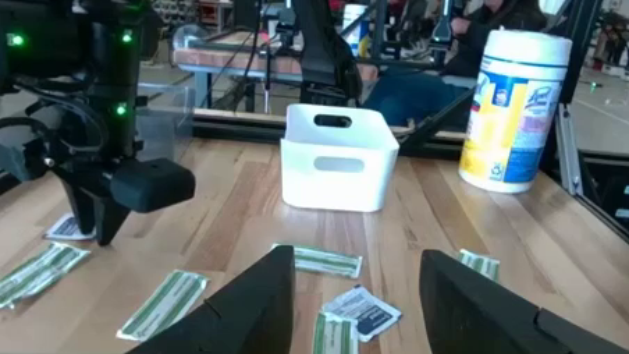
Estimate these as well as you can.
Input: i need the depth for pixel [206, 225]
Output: 48.7 cm.
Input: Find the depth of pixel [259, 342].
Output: I'd say 6.6 cm.
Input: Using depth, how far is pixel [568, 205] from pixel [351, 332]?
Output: My estimate is 43.1 cm.
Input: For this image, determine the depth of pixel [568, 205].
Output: Somewhere near 61.5 cm.
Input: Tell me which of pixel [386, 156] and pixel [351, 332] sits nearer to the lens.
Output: Pixel [351, 332] is nearer the lens.
